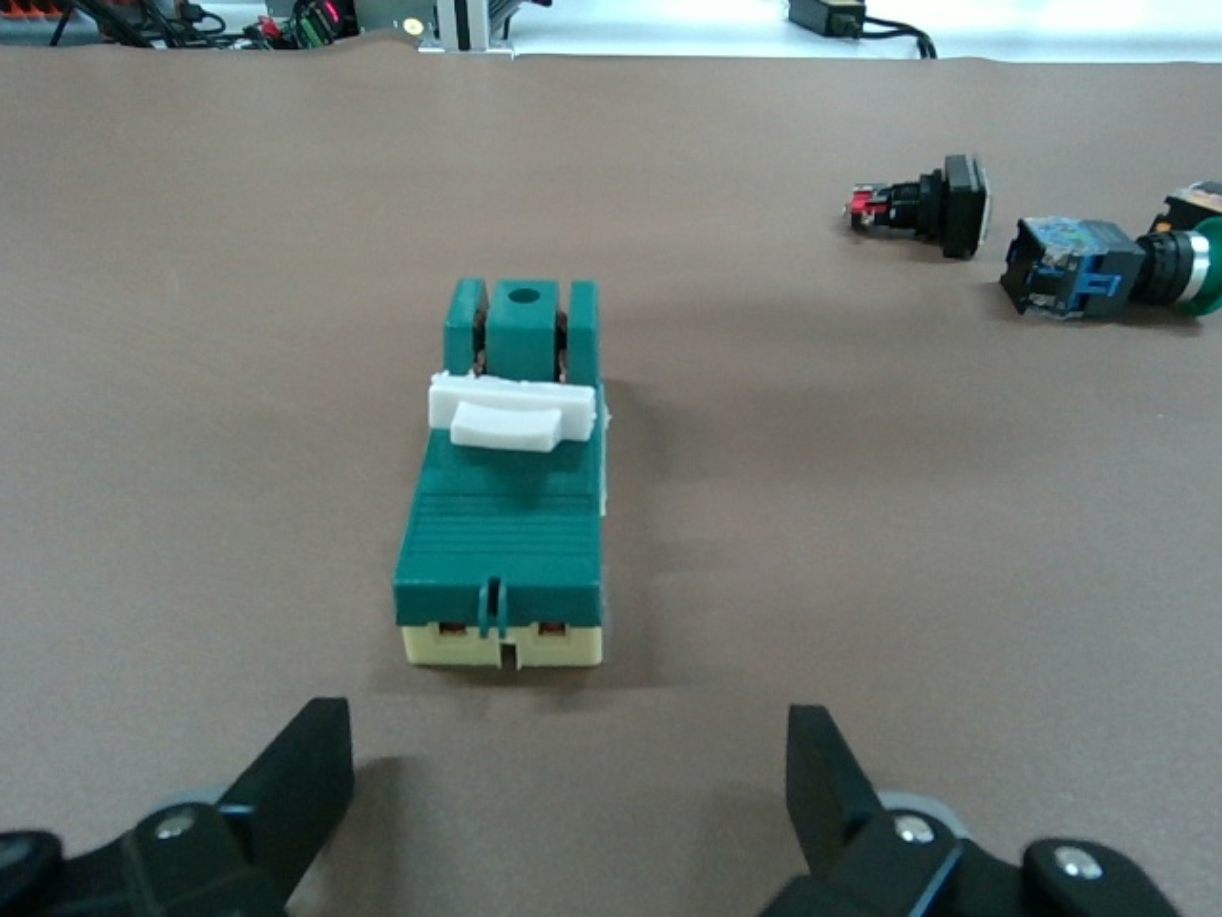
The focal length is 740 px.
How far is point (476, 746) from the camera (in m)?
0.15
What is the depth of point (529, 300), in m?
0.21
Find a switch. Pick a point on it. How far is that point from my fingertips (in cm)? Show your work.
Where the fingertips would meet: pixel (570, 746), depth ~ 16.4 cm
Switch: pixel (501, 501), depth ~ 16.8 cm
Forward = object depth - fingertip depth = 16.8 - 16.4 = 0.4 cm
Right of the fingertips ~ -1.6 cm
Down from the fingertips ~ -5.4 cm
Total distance = sqrt(forward**2 + right**2 + down**2) = sqrt(0.4**2 + (-1.6)**2 + (-5.4)**2) = 5.6 cm
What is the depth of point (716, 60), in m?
0.66
